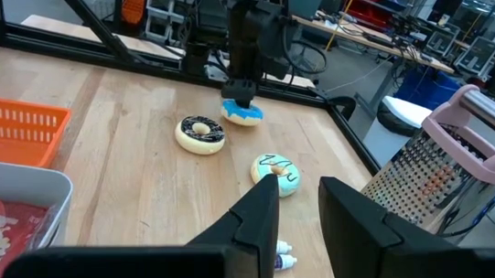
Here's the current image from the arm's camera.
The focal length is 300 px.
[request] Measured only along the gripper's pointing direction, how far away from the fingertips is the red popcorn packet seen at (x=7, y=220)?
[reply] 116mm
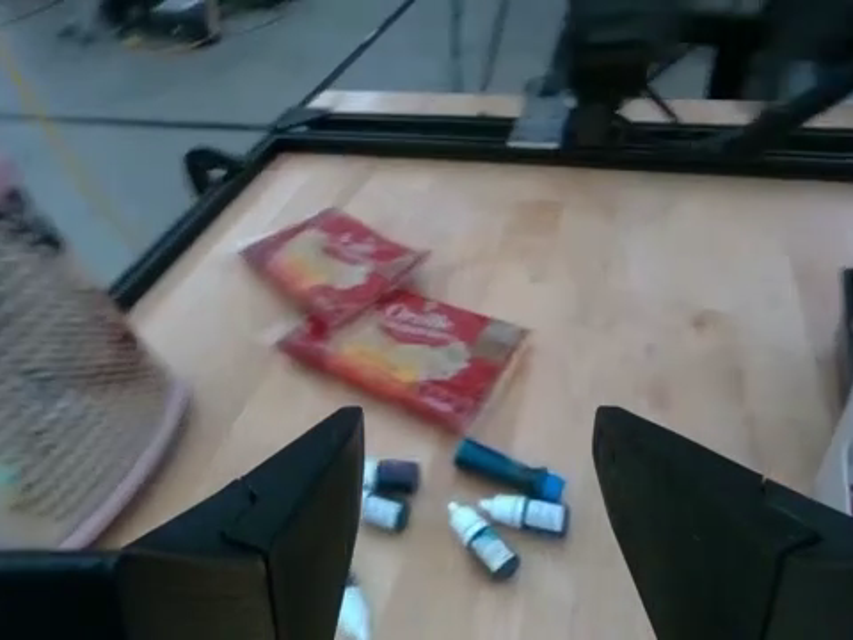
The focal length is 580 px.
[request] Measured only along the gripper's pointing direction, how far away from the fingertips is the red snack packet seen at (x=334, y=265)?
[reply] 375mm
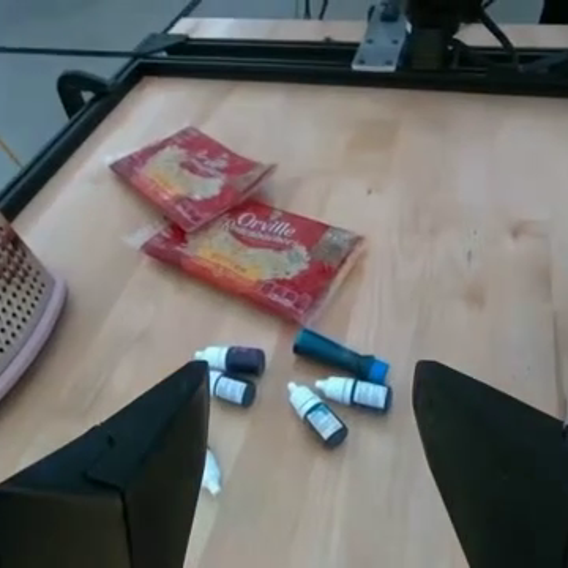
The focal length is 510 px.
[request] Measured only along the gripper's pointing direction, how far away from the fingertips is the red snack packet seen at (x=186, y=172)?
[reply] 403mm
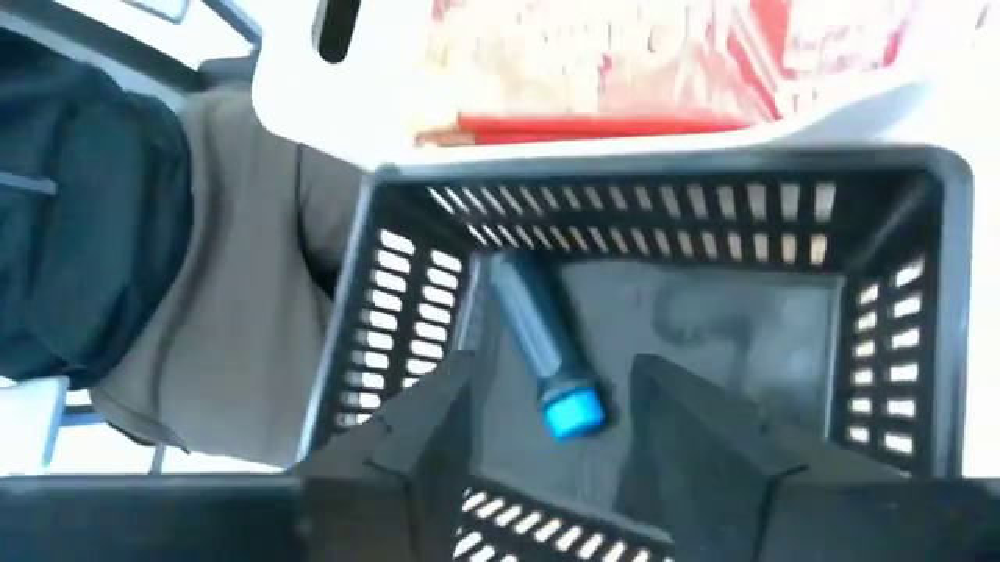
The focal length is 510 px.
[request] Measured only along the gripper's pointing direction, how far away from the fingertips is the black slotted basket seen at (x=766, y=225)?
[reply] 31mm
